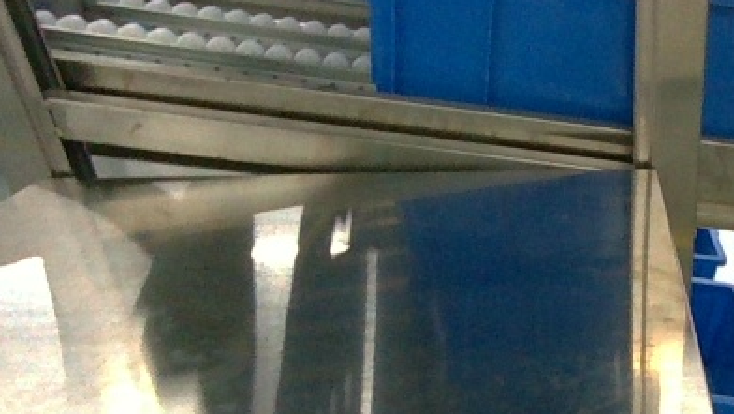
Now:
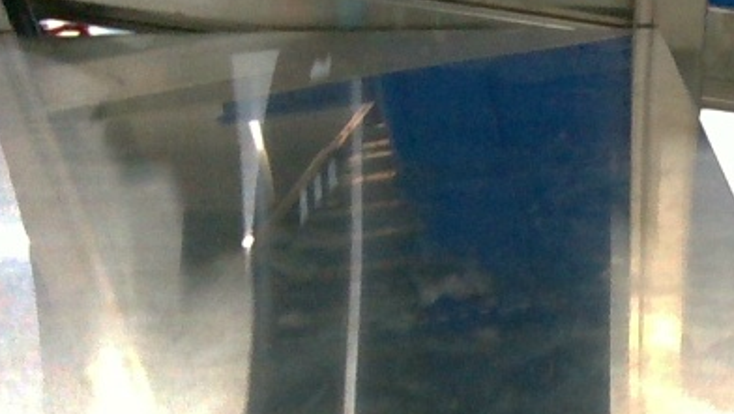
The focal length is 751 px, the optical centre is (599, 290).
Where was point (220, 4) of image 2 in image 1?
[256, 148]
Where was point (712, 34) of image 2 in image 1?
[705, 163]
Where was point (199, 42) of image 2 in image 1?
[240, 188]
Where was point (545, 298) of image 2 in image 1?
out of view
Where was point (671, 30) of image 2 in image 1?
[667, 169]
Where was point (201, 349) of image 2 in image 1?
out of view
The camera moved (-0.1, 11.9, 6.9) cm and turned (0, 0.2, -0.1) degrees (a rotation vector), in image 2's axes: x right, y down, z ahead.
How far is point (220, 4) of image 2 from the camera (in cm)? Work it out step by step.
Match in image 1: (256, 148)
Lens distortion: small
Corrected for the turn = (256, 148) rotated by (0, -0.2, 0.1) degrees = (253, 147)
Shift in y = 147 − 4 = 143 px
Pixels from centre = 147 − 290 = -143 px
Depth = (focal length × move down − pixels from centre × move ahead) / shift = (751 × 11.9 − (-143) × 6.9) / 143 = (8936.9 − (-986.7)) / 143 = 9923.6 / 143 = 69.4 cm
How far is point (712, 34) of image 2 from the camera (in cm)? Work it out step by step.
Match in image 1: (705, 163)
Lens distortion: small
Corrected for the turn = (705, 163) rotated by (0, -0.2, 0.1) degrees = (703, 163)
Shift in y = 163 − 34 = 129 px
Pixels from centre = 163 − 290 = -127 px
Depth = (focal length × move down − pixels from centre × move ahead) / shift = (751 × 11.9 − (-127) × 6.9) / 129 = (8936.9 − (-876.3)) / 129 = 9813.2 / 129 = 76.1 cm
